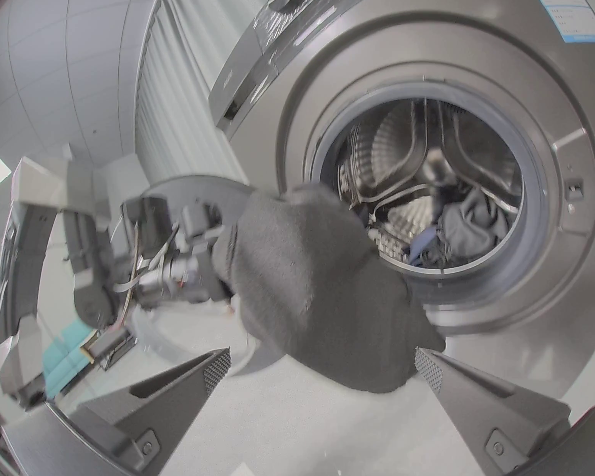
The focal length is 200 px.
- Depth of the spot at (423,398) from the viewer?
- From the viewpoint of this photo, the spot at (423,398) is 34 centimetres away.
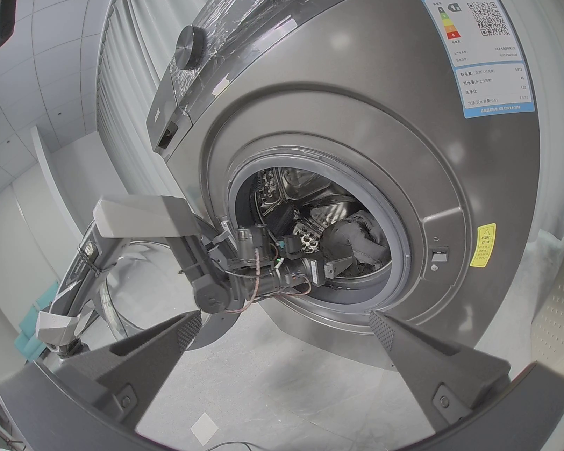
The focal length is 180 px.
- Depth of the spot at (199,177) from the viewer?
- From the viewpoint of this photo, the spot at (199,177) is 33 centimetres away.
